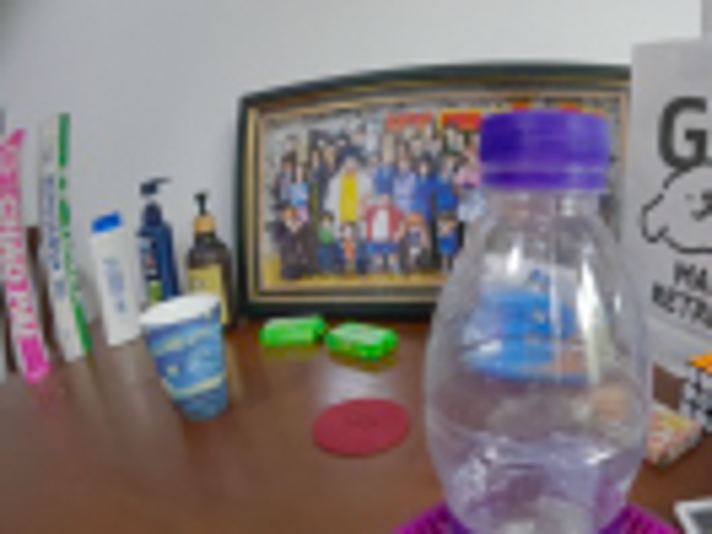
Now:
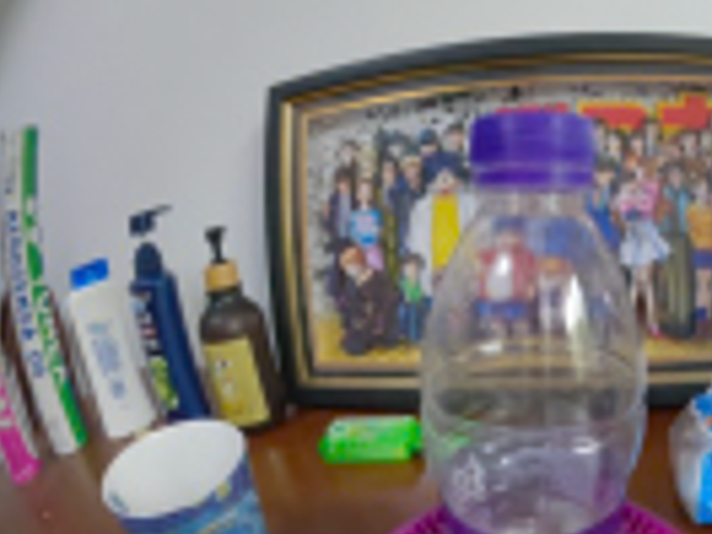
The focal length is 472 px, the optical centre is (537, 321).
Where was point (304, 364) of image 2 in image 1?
[254, 287]
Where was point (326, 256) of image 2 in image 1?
[272, 214]
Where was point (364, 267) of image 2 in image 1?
[296, 221]
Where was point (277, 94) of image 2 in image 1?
[246, 101]
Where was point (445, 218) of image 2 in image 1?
[348, 190]
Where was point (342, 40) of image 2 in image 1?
[292, 61]
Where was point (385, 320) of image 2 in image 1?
[309, 257]
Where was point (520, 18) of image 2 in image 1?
[413, 49]
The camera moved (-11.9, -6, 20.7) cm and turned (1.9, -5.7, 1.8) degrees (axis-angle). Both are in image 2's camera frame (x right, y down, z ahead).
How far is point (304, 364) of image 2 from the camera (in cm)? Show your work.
Same point in image 1: (254, 287)
Lens distortion: too large to triangulate
Estimated depth ≈ 44.2 cm
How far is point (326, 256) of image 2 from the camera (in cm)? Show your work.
Same point in image 1: (272, 214)
Lens distortion: too large to triangulate
Estimated depth ≈ 43.2 cm
